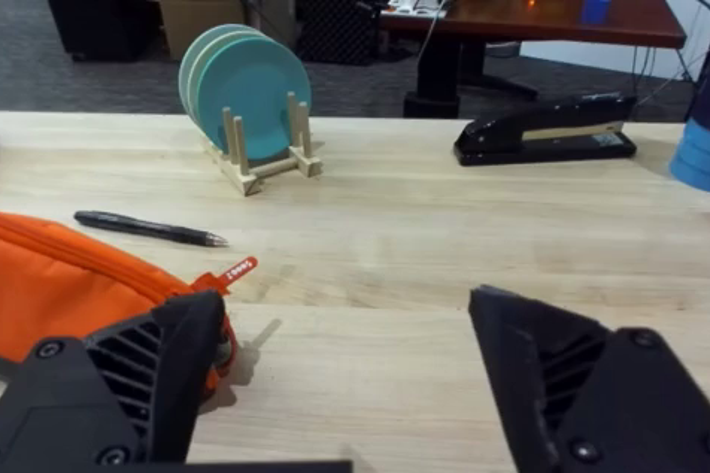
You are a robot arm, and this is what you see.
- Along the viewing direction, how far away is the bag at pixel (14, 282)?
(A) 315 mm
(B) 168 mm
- (A) 315 mm
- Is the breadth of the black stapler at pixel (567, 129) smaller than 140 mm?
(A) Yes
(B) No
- (A) Yes
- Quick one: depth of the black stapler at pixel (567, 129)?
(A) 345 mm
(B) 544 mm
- (B) 544 mm
